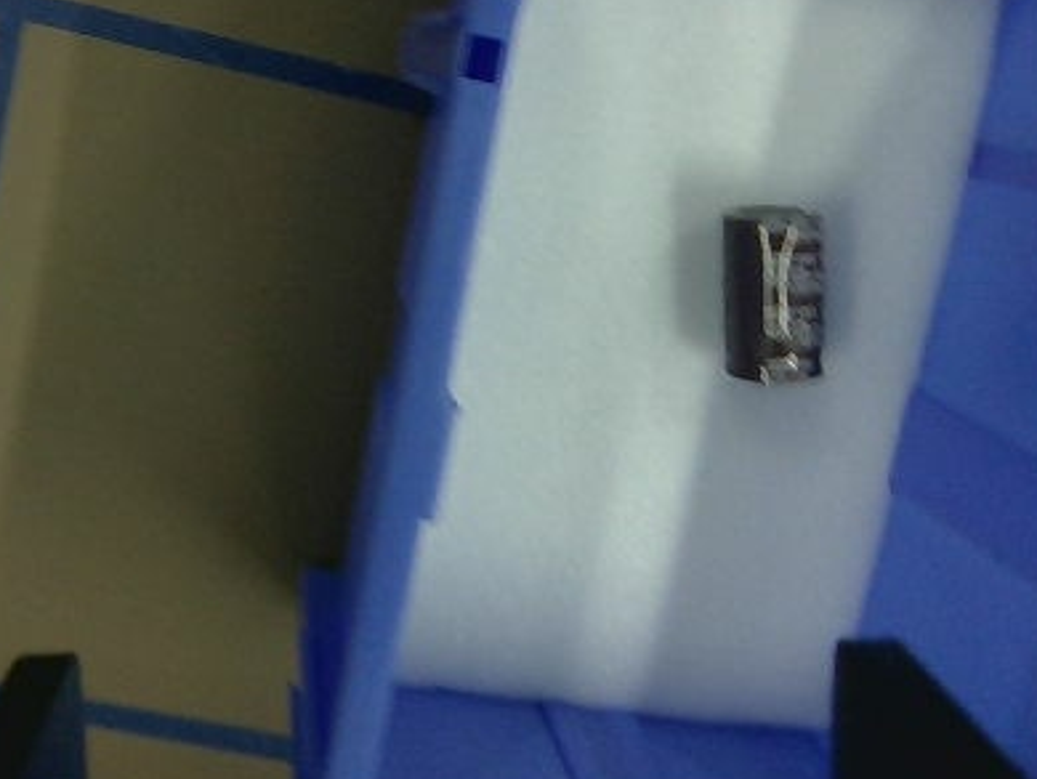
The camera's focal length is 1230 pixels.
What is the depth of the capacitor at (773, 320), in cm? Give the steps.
True span ≈ 6.0 cm
Endpoints: (773, 206), (773, 384)
Apparent span = 384 − 206 = 178 px
Depth = focal length × true span ÷ apparent span = 1230 × 6.0 ÷ 178 = 41.5 cm
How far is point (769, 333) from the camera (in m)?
0.411
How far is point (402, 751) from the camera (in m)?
0.405
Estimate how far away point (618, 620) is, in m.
0.445
